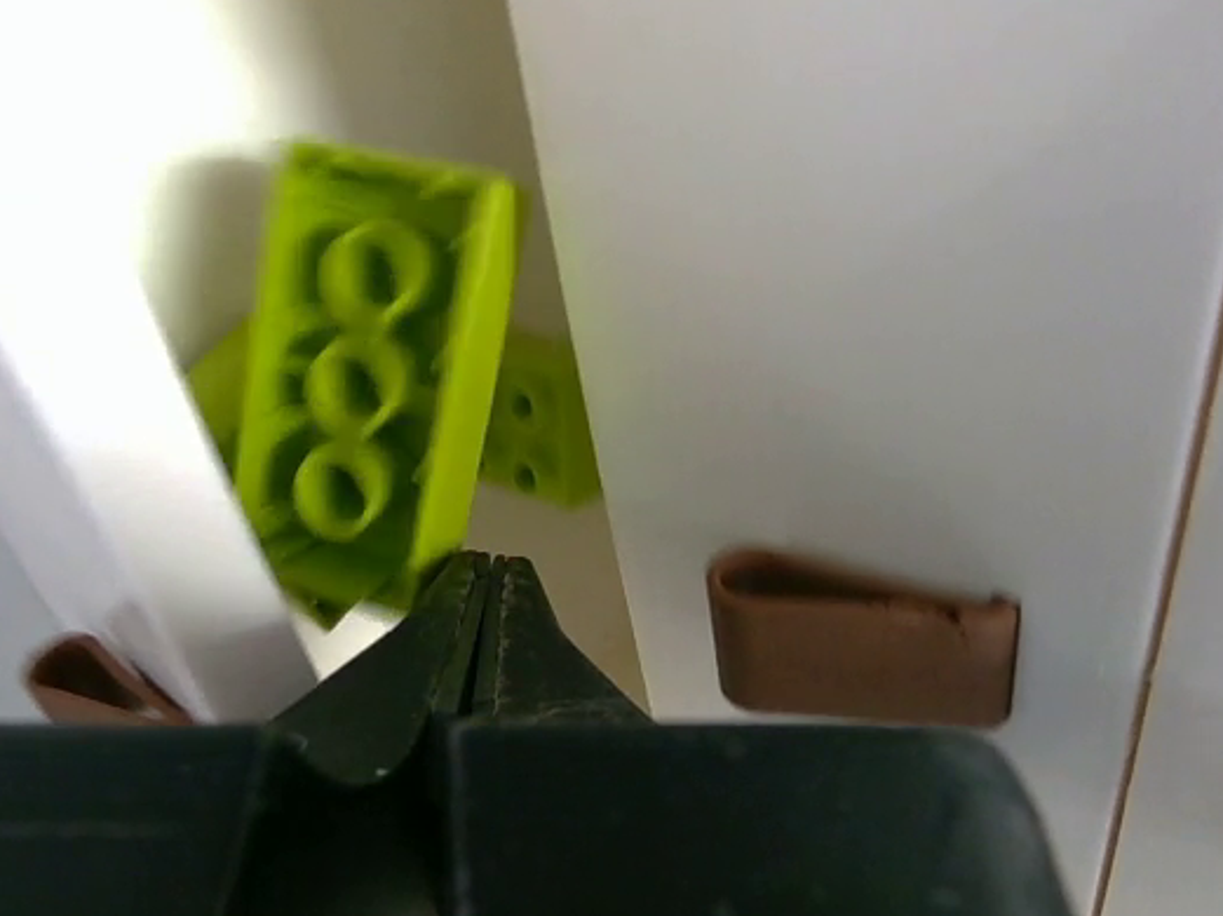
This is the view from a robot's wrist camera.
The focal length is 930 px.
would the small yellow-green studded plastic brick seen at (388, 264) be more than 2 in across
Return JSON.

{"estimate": false}

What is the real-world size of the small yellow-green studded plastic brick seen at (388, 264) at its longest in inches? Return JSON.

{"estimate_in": 2.7}

